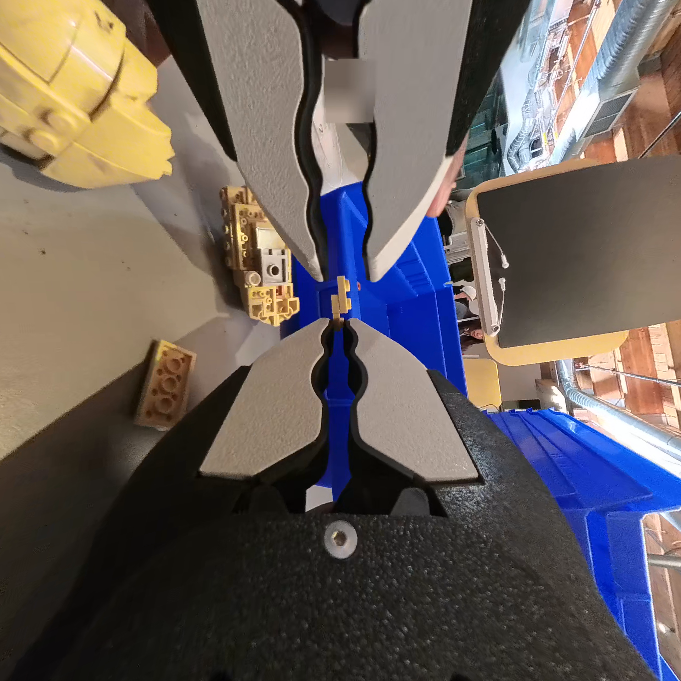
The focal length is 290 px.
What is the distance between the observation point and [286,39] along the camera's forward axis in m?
0.074

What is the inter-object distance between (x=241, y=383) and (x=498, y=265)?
1.826ft

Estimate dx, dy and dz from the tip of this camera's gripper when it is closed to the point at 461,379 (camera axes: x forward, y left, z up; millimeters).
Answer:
(268, -175, -65)

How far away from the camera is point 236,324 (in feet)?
0.511

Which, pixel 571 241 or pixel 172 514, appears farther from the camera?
pixel 571 241

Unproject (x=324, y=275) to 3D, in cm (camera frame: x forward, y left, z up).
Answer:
(13.0, 0.7, 2.9)

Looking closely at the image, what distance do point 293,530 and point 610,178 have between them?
0.724 metres

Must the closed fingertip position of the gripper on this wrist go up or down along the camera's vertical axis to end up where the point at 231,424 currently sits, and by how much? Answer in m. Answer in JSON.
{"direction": "down", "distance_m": 0.030}

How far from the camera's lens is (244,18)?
7.3 centimetres

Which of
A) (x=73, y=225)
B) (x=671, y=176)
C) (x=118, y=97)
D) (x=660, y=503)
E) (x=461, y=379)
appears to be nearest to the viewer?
(x=118, y=97)

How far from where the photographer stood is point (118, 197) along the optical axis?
10.8 centimetres

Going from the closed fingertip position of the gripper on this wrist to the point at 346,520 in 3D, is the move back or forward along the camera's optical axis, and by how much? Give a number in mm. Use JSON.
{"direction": "back", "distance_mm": 92}

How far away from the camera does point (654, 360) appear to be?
4136 millimetres

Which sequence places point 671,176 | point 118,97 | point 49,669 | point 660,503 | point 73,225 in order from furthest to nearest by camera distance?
point 671,176 > point 660,503 > point 73,225 > point 118,97 > point 49,669

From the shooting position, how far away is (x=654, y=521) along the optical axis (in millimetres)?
4207

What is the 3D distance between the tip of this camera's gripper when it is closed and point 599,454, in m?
0.333

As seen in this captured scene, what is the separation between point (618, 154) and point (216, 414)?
6.118 metres

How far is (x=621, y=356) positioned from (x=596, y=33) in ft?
14.619

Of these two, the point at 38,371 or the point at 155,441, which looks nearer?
the point at 38,371

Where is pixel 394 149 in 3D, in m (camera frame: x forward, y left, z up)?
(0.086, -0.016, 0.058)

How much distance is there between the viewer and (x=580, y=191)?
0.498m

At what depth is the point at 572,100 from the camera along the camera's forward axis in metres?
4.369

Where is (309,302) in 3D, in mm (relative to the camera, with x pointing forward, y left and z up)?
(205, 22, 27)

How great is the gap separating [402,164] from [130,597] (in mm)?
116

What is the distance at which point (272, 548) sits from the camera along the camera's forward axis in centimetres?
4.8

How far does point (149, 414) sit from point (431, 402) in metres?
0.098

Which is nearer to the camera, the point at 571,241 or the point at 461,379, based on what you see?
the point at 461,379
